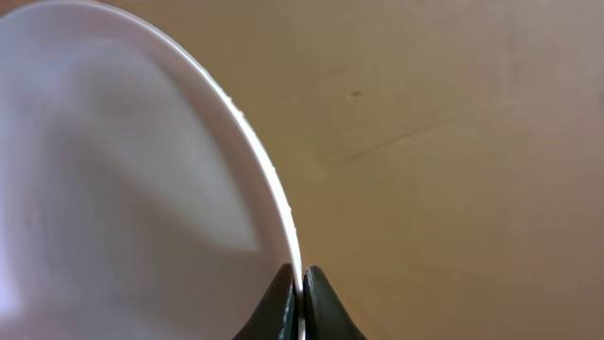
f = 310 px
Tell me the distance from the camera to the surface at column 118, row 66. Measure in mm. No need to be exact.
Approximately 122 millimetres.
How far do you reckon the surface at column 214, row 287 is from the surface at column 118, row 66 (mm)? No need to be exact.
Just about 95 millimetres.
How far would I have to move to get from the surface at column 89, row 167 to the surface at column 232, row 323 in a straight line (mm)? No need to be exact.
That's roughly 89 millimetres.
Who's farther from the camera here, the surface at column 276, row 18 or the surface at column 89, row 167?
The farther one is the surface at column 276, row 18.
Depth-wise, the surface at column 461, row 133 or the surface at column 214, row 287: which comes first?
The surface at column 214, row 287 is nearer.
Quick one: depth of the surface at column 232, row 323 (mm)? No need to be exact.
110 millimetres, roughly.
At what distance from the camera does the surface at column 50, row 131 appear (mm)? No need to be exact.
It's roughly 134 millimetres from the lens.
